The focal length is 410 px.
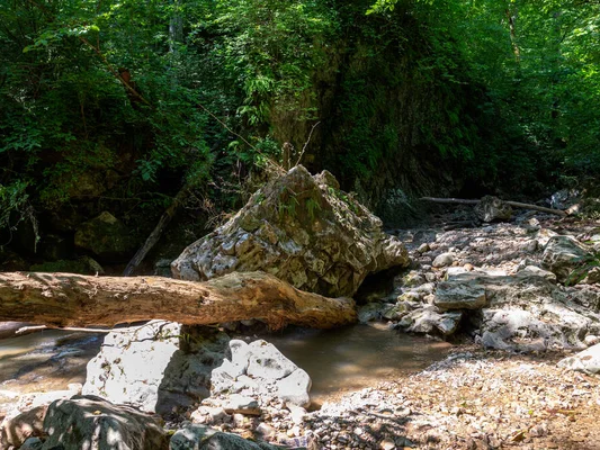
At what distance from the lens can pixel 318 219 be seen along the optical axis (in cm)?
594

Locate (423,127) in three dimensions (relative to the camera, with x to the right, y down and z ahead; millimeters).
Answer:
(3872, -3043, 12664)

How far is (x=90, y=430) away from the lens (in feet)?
7.39

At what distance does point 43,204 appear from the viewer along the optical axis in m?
7.70

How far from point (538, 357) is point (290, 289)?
2.66 m

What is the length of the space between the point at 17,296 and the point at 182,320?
138 cm

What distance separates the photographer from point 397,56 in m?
11.7

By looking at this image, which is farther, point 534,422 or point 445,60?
point 445,60

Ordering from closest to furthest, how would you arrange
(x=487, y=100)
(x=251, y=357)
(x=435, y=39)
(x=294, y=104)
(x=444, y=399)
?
(x=444, y=399) < (x=251, y=357) < (x=294, y=104) < (x=435, y=39) < (x=487, y=100)

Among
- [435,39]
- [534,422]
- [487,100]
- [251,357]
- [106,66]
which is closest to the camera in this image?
[534,422]

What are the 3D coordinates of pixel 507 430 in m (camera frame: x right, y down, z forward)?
(1.39, 1.38, 2.71)

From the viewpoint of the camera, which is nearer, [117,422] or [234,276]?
[117,422]

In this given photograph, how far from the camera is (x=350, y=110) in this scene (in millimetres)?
10755

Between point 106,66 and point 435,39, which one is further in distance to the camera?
point 435,39

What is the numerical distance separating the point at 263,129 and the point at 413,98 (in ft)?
20.0

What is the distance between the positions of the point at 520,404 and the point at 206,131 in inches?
299

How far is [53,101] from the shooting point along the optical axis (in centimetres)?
698

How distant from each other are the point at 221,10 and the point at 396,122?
5725mm

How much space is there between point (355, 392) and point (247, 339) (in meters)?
1.89

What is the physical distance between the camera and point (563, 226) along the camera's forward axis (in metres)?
9.29

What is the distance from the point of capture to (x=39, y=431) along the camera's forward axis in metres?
2.76

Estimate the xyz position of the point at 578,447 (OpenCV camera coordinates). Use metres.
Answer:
(1.70, 1.36, 2.46)

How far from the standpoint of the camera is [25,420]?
2.83 metres
